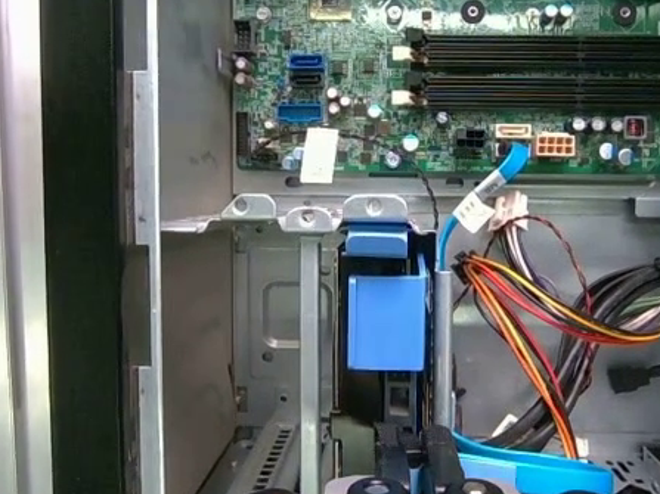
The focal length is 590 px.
Need to know how much deeper the spot at (x=21, y=269) is than the disk at (x=389, y=323).

roughly 18.2 cm

how far apart the grey metal drive cage at (x=273, y=353) and the disk at (x=389, y=323)

roughly 17.5 cm

Estimate the distance from the camera to the spot at (x=454, y=272).

roughly 28.3 cm

How far does the camera sit from the grey metal drive cage at (x=273, y=353)?

roughly 32.4 cm

closer one? the spot at (x=521, y=391) / the spot at (x=340, y=242)

the spot at (x=340, y=242)

Distance between the spot at (x=21, y=269) and the spot at (x=521, y=391) please

roughly 28.6 cm

Can you tell how far the spot at (x=470, y=139) is from the camera?

roughly 27.8 cm

